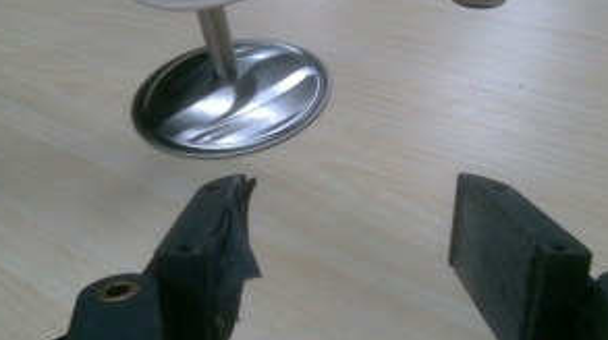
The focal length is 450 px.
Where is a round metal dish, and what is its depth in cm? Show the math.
Pixel: (206, 115)
Edges: (132, 116), (329, 83)
Apparent span = √((329 - 132)² + (116 - 83)²) = 200 px
Real span ≈ 14.4 cm
Depth = focal length · real span / apparent span = 450 · 14.4 / 200 = 32.4 cm
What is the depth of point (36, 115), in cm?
34.2
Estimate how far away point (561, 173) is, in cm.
26.2
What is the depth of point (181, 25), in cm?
42.3
